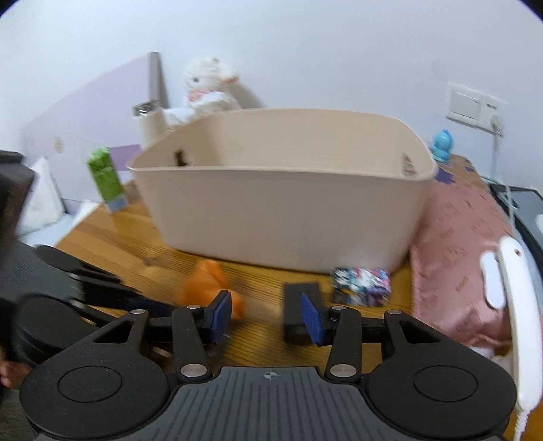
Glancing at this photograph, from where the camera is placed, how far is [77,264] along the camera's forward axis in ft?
0.519

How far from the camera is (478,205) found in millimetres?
197

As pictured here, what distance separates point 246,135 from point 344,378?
369mm

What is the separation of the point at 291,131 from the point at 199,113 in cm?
29.2

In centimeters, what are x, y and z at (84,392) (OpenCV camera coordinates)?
(-4.4, 3.6, 3.9)

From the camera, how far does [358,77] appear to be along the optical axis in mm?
472

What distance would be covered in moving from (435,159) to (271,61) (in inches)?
17.73

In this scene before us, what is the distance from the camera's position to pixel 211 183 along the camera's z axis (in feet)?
0.633

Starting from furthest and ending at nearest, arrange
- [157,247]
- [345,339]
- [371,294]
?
[157,247] → [371,294] → [345,339]

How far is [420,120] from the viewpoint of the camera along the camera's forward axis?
47.9 cm

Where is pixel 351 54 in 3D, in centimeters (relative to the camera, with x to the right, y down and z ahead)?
(18.4, -41.7, 44.2)

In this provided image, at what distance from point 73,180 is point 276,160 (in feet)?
4.001

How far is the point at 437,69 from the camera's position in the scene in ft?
1.240

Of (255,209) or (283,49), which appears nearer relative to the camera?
(255,209)

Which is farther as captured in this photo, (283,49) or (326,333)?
(283,49)

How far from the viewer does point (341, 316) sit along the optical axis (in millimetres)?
91

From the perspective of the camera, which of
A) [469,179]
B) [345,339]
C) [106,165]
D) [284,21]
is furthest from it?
[284,21]

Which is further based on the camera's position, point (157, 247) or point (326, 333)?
point (157, 247)

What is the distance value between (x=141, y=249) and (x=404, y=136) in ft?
1.203

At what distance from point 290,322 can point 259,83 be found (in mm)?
609

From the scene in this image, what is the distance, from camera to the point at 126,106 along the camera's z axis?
0.650 m

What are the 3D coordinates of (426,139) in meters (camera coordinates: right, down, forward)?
(0.382, -0.242, 0.500)

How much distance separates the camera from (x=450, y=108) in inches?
16.60
